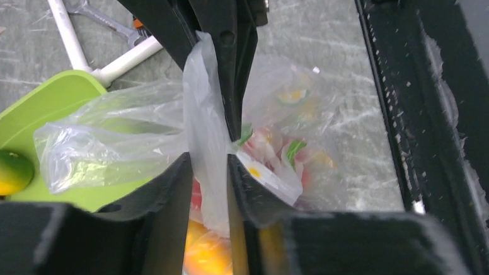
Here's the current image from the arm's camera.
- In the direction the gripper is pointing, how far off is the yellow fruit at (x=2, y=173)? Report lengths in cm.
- Roughly 11.3 cm ahead of the tips.
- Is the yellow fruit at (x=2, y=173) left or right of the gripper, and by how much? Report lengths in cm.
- Estimate: 31.6 cm to the left.
